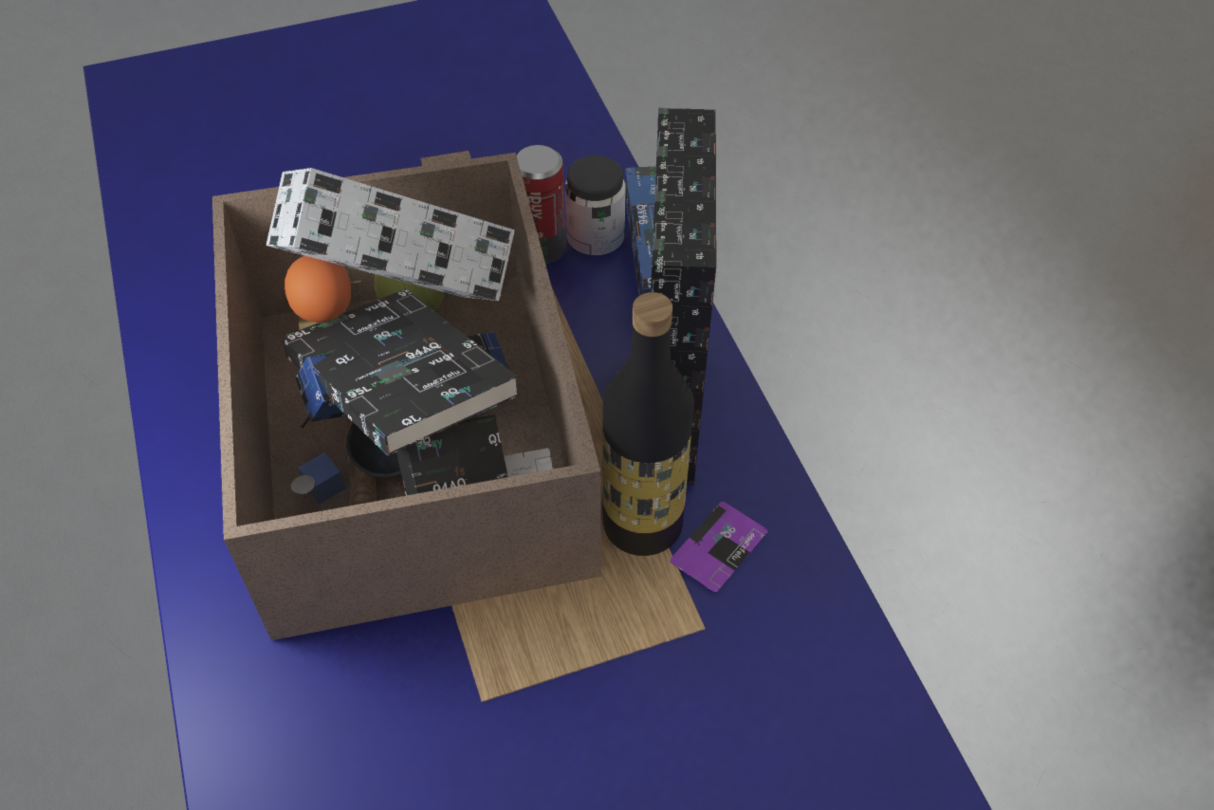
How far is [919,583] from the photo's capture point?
2.158m

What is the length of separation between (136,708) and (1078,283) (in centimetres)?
203.9

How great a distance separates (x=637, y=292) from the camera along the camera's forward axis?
4.401ft

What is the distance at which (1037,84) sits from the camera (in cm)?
302.7

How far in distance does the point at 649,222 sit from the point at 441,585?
0.494 m

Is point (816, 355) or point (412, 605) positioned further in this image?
point (816, 355)

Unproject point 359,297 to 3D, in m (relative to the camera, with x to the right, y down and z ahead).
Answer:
(-0.269, -0.117, 1.321)

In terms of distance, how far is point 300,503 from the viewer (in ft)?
3.821

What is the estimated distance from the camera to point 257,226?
121.3 centimetres

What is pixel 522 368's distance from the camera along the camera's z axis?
126.8 cm

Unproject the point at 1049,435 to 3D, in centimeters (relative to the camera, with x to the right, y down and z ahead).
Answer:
(85.9, 6.0, 235.9)

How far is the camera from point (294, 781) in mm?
1003

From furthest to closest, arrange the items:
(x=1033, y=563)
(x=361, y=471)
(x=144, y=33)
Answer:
(x=144, y=33), (x=1033, y=563), (x=361, y=471)

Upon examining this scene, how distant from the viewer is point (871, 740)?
1.025m

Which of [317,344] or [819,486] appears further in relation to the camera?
[819,486]

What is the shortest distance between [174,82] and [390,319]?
2.094 feet

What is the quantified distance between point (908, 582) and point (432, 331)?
4.258ft

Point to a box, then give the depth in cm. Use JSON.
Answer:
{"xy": [389, 234], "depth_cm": 107.3}
